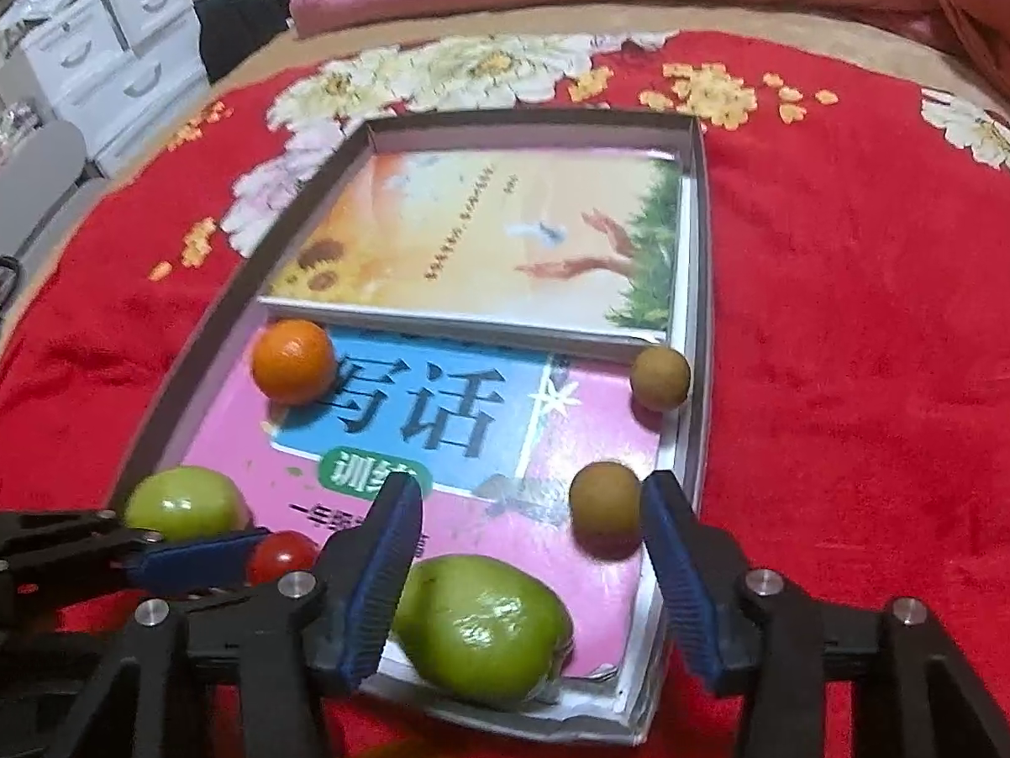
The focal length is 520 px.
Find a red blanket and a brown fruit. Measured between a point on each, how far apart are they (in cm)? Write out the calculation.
Red blanket: at (934, 420), depth ≈ 16.0 cm
Brown fruit: at (659, 374), depth ≈ 18.0 cm
Gap across the image ≈ 11.8 cm
Depth gap = 18.0 − 16.0 = 2.0 cm
Total distance = √(gap across the image² + depth gap²) = √(11.8² + 2.0²) = 12.0 cm
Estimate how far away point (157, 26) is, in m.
0.927
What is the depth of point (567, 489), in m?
0.178
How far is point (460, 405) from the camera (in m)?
0.204
